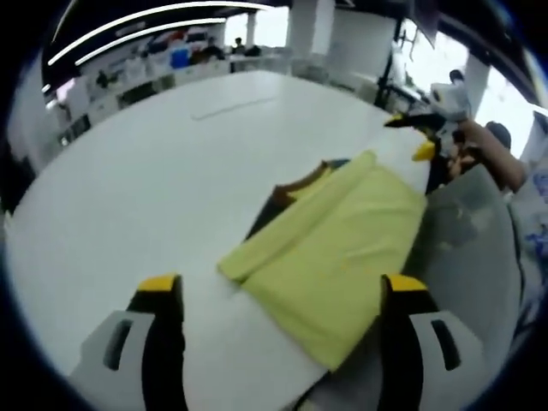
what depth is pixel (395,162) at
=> 37.9 cm
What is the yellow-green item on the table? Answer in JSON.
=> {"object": "folded cloth or garment"}
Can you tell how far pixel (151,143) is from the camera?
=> 36.2 cm
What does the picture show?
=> A wide-angle view from a gripper over a white table with a yellow-green cloth on it, in a bright room with another gripper-like device at the right.
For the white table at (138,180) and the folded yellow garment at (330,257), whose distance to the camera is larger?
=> The white table
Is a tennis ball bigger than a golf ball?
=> Yes, a tennis ball is bigger than a golf ball.
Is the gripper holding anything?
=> No, there is nothing between the gripper's open fingers.
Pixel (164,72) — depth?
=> 147.6 cm
